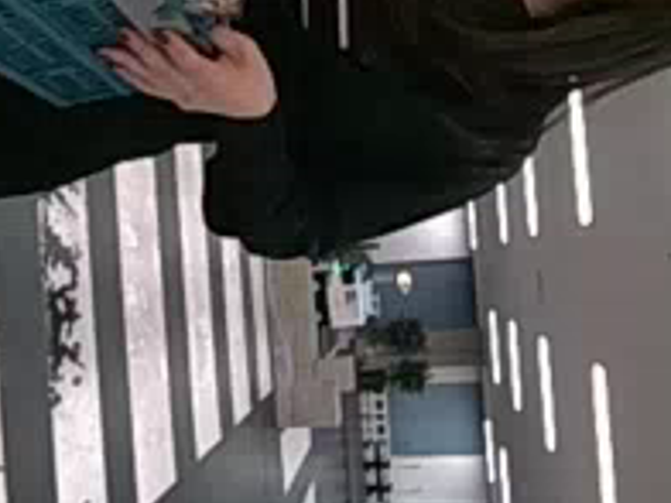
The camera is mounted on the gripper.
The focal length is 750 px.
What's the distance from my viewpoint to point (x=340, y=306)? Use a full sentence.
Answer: The estimated depth of point (x=340, y=306) from the camera is 9.10 m.
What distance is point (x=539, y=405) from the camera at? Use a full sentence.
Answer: Point (x=539, y=405) appears at a camera distance of 8.93 m.
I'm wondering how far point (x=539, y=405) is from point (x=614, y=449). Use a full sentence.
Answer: The estimated distance from point (x=539, y=405) to point (x=614, y=449) is 2.97 m.
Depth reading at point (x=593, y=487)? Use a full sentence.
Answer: The range from the camera to point (x=593, y=487) is 6.69 m.
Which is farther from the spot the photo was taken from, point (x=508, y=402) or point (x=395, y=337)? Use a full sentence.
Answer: Comparing how far point (x=508, y=402) and point (x=395, y=337) are from the camera, the farther is point (x=395, y=337).
